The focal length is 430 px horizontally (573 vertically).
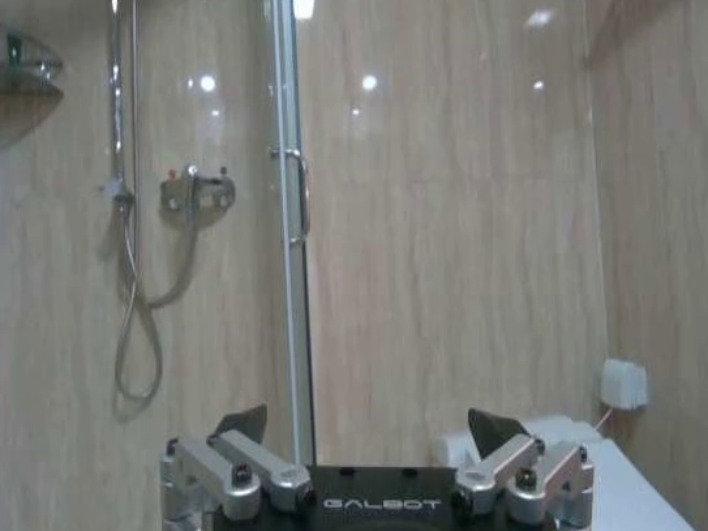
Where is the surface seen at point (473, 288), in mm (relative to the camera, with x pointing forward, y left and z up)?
(1434, -409, -58)

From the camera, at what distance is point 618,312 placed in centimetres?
147.3

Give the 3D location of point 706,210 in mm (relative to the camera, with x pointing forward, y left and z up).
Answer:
(1182, -979, 114)

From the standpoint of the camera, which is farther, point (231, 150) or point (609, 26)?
point (609, 26)

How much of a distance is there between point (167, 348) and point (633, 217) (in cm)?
151.0

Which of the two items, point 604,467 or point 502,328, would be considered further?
point 502,328

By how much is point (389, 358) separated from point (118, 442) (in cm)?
81.0

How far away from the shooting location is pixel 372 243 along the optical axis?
137.1 cm

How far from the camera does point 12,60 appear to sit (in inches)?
43.27

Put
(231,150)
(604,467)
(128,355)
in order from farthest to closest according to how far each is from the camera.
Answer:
(231,150)
(128,355)
(604,467)

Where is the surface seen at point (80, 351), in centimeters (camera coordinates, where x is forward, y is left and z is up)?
(116.0, 75.8, -17.9)

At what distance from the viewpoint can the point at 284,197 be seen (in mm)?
907

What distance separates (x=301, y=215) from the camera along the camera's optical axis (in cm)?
92.5

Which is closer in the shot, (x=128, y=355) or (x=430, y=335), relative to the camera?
(x=128, y=355)

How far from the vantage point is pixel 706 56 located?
3.859 ft

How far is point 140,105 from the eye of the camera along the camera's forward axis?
1.248m

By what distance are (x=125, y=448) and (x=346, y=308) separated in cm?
69.8

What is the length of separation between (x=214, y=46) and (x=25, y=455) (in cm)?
101.7

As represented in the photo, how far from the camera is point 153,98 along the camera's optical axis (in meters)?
1.258

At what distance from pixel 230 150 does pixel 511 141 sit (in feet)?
3.151

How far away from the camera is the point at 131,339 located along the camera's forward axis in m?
1.191

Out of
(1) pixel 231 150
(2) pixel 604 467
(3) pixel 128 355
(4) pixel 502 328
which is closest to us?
(2) pixel 604 467

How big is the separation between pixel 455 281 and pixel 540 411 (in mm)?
452
